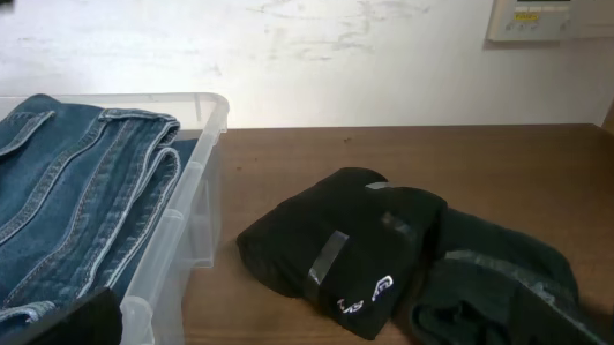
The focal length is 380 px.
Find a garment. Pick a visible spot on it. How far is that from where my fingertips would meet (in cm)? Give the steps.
Where the fingertips would meet: at (296, 308), depth ≈ 9.5 cm
Garment: at (330, 248), depth ≈ 29.7 cm
Ahead = object depth - fingertip depth = 29.7 - 9.5 = 20.2 cm
Right of the fingertips ≈ 2.6 cm
Down from the fingertips ≈ 2.7 cm
Straight-line distance = √(ahead² + right² + down²) = √(20.2² + 2.6² + 2.7²) = 20.5 cm
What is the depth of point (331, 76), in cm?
58.9
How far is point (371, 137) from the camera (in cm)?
59.9
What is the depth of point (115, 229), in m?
0.23
